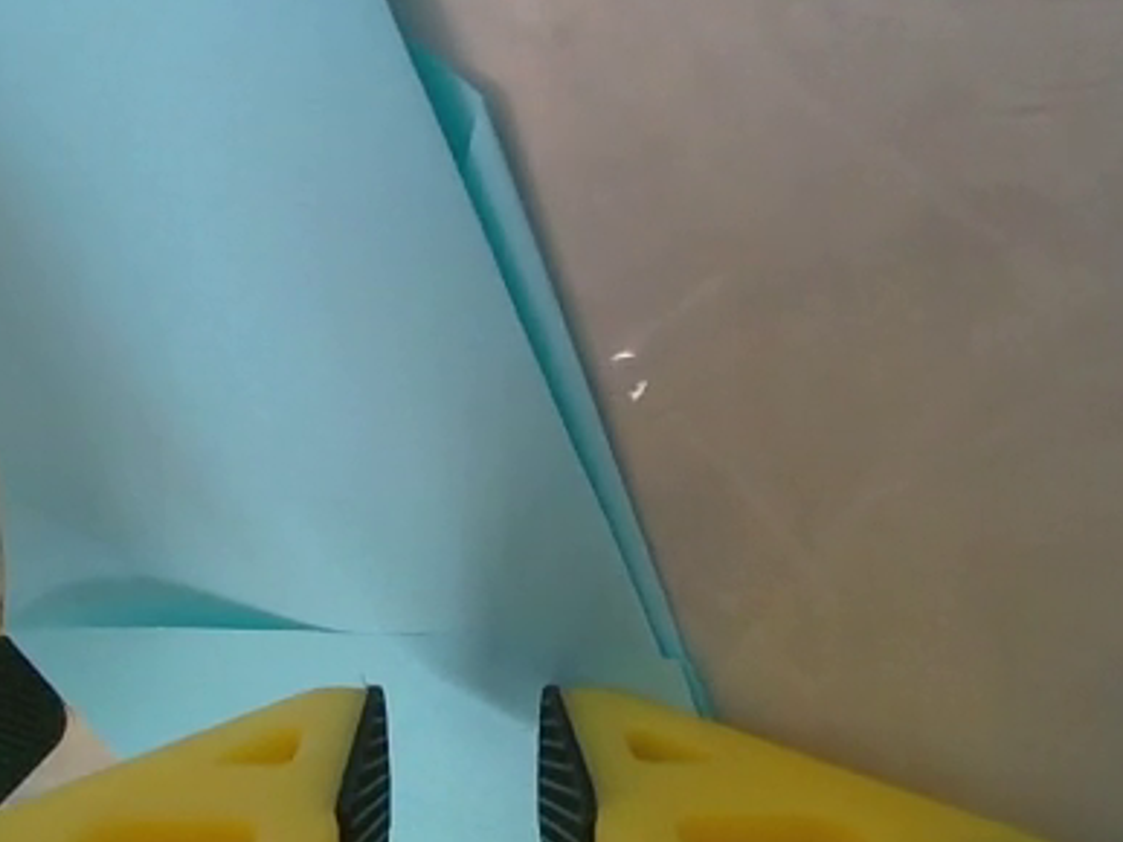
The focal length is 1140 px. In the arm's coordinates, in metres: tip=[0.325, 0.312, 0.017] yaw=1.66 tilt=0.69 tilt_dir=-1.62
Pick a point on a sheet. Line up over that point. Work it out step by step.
Sheet: pixel (114, 195)
Spot straight below the gripper: (509, 703)
Offset right in the picture ~ -0.047 m
Offset up in the picture ~ 0.037 m
Picture right, in the arm's axes = (cos(yaw), sin(yaw)) = (cos(1.66), sin(1.66)) = (-0.089, 0.996)
Picture up, in the arm's axes = (-sin(yaw), cos(yaw)) = (-0.996, -0.089)
Move = offset right * picture right + offset up * picture up = -0.047 * (-0.089, 0.996) + 0.037 * (-0.996, -0.089) = (-0.033, -0.050) m
Target = tip + move = (0.325, 0.312) + (-0.033, -0.050) = (0.292, 0.262) m
Length of the move = sqrt((-0.033)**2 + (-0.050)**2) = 0.060 m
Lined up already (within 0.02 m)? 0.060 >= 0.02, so no
